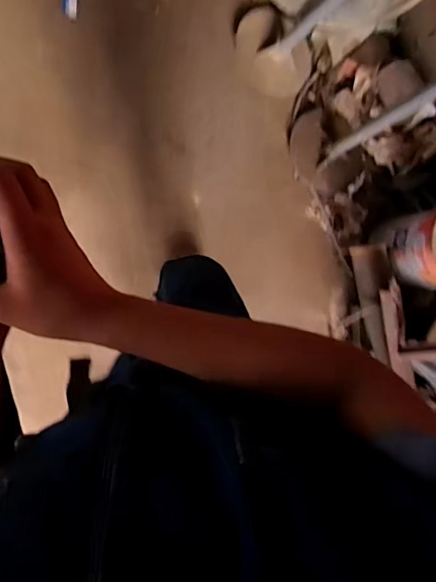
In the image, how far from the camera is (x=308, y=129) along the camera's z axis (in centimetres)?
144.5

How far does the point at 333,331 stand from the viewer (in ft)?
4.84

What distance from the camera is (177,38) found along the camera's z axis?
54.91 inches

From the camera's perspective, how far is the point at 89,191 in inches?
54.20

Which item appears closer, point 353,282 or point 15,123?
point 15,123

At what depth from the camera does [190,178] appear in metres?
1.40

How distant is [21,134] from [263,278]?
0.81 m

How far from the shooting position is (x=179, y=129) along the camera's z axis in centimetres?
140.5

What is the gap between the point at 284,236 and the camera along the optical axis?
1.45 metres

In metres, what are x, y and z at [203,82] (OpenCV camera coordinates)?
(-0.042, -0.645, 1.403)

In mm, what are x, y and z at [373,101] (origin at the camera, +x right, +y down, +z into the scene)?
(502, -611, 1442)

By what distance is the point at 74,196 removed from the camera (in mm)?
1368

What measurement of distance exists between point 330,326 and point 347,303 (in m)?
0.10

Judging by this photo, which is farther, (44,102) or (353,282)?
(353,282)

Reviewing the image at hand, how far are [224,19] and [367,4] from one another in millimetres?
445

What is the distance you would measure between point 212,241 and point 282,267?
0.24 metres

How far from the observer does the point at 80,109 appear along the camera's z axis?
52.90 inches

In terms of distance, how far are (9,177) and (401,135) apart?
4.701 ft

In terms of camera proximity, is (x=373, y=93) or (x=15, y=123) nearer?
(x=15, y=123)

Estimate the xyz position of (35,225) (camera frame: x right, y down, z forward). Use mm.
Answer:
(-125, -45, 320)

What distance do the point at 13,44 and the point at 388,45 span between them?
3.841 ft
